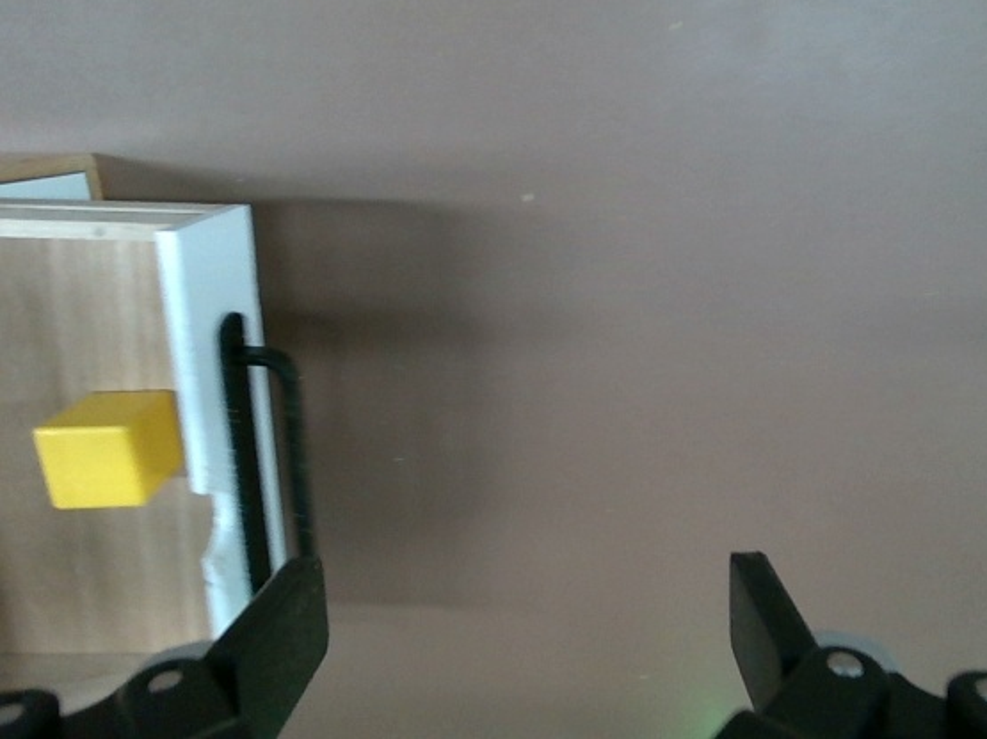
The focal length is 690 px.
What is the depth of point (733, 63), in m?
0.464
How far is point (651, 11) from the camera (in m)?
0.456
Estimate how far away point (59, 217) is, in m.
0.379
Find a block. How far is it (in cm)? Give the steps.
Location: (107, 446)
Edge pixels: (105, 391), (111, 506)
Size in the image = √((111 − 105)² + (506 − 391)²) = 115 px
Actual size ≈ 6.9 cm
Depth = focal length × actual size ÷ size in the image = 690 × 6.9 ÷ 115 = 41.4 cm
